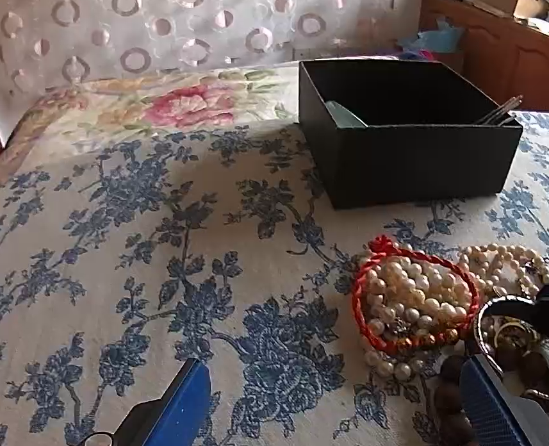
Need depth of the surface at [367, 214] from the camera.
238 mm
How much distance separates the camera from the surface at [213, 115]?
1049 mm
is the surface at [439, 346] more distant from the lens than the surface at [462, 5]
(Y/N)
N
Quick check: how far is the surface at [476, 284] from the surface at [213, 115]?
967 mm
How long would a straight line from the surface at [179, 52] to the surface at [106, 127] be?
1051 mm
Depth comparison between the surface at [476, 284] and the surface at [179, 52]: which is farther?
the surface at [179, 52]
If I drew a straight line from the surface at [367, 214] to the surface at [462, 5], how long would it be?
1984 mm
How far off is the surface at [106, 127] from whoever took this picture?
1050 mm
